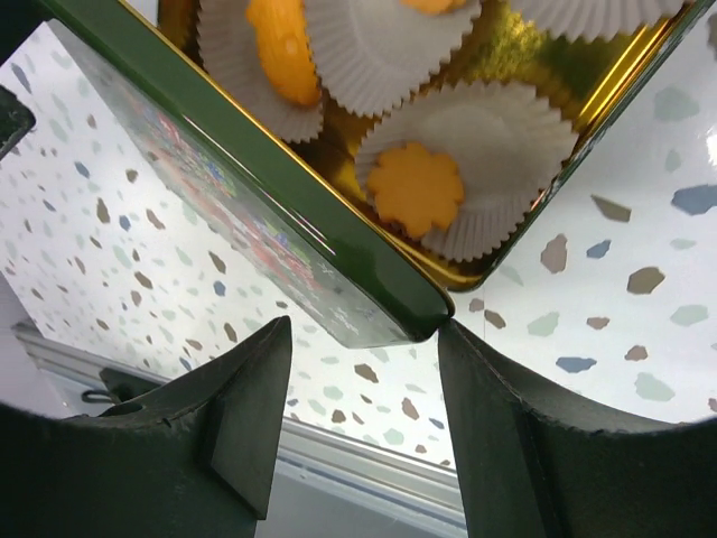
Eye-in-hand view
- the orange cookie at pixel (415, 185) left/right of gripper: right
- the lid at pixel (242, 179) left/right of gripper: left
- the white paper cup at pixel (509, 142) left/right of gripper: right
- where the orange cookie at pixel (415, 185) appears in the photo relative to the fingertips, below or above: above
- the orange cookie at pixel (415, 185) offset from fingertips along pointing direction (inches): 2.8
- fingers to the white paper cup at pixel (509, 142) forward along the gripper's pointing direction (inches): 2.7
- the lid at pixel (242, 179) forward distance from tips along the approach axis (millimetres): 19
